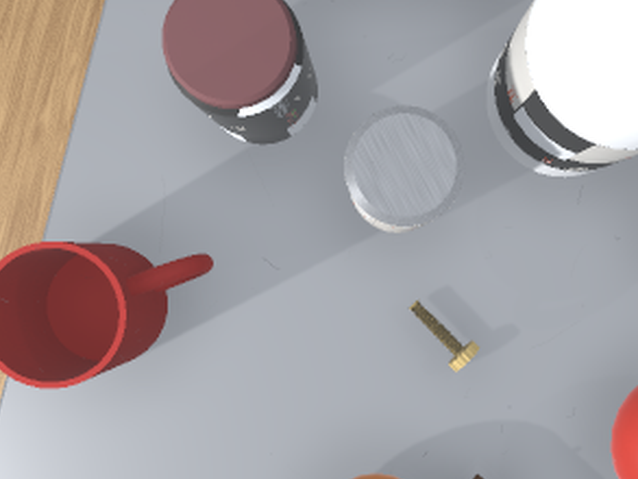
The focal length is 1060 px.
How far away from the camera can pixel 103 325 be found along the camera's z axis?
0.595 meters

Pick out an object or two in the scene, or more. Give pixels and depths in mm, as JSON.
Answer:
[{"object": "mug", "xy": [75, 310], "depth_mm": 596}]

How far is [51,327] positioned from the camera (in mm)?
596

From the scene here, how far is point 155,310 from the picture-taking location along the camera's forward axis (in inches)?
22.23

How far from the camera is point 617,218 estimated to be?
0.585 meters

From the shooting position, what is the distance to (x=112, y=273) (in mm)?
499

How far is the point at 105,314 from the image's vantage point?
1.951 ft

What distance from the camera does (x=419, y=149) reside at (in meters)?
0.458
